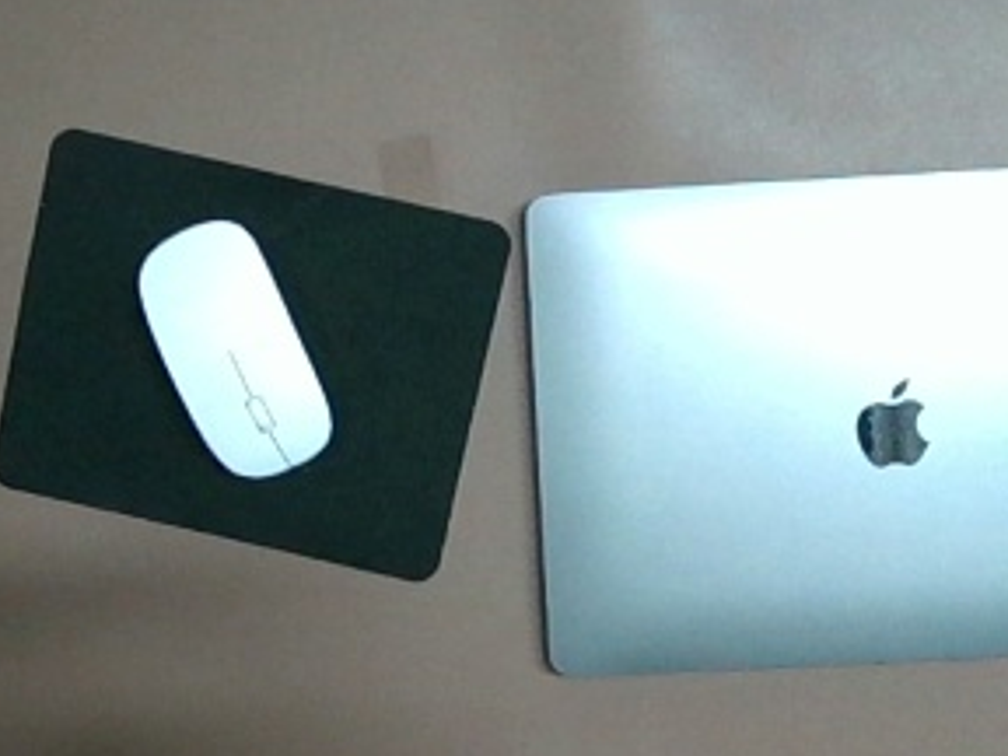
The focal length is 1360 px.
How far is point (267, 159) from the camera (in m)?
0.59
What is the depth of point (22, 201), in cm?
59.8
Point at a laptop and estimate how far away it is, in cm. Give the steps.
Pixel: (862, 418)
Endpoints: (882, 177), (905, 659)
Size in the image = √((905 − 882)² + (659 − 177)²) = 483 px
True size ≈ 20.9 cm
Depth = focal length × true size / size in the image = 1360 × 20.9 / 483 = 58.8 cm
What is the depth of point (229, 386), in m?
0.58
